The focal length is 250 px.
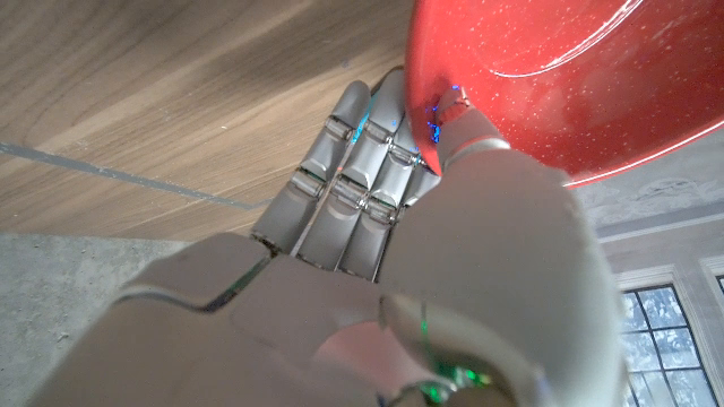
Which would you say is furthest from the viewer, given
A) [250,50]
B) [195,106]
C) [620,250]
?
[620,250]

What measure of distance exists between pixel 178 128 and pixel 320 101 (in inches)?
5.10

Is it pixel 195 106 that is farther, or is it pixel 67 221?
pixel 67 221

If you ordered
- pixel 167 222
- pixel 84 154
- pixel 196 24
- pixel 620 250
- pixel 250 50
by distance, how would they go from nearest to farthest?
pixel 196 24 < pixel 250 50 < pixel 84 154 < pixel 167 222 < pixel 620 250

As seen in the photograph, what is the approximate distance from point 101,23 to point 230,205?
1.024 feet

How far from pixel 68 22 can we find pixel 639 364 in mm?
818

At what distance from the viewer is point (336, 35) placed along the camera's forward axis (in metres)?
0.178

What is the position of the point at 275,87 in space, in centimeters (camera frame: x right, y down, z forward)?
(-7.6, -9.6, 20.9)

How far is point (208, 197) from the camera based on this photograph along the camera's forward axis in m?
0.375

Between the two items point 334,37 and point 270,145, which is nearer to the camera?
point 334,37

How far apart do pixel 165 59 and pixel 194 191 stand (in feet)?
0.737

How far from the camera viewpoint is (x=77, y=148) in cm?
21.9

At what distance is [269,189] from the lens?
0.406 metres

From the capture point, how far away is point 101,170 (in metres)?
0.256

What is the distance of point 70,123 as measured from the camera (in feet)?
0.637

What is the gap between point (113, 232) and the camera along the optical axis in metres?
0.416

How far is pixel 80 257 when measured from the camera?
397mm

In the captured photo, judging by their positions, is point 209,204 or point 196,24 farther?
point 209,204

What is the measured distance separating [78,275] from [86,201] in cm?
16.8

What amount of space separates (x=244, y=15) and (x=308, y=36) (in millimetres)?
40

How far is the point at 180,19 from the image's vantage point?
145mm

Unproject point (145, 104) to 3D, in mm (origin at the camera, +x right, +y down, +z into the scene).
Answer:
(-170, -77, 194)

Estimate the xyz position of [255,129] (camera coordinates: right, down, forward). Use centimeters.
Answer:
(-11.3, -7.7, 25.4)
